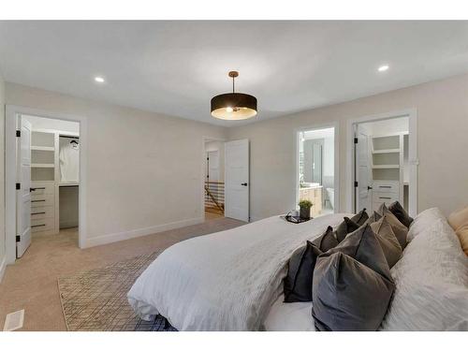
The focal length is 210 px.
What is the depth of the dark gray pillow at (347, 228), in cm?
143.5
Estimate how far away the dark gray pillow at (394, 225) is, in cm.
146.9
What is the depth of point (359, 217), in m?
1.67
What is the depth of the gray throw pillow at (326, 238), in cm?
127.3
